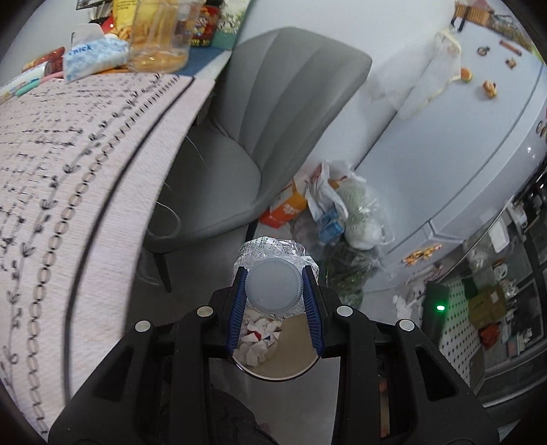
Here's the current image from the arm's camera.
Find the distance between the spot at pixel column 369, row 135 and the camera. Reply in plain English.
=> Approximately 87.9 centimeters.
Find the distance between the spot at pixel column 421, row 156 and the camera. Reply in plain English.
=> Approximately 63.2 centimeters.
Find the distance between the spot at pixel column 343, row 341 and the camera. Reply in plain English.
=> Approximately 6.3 centimeters.
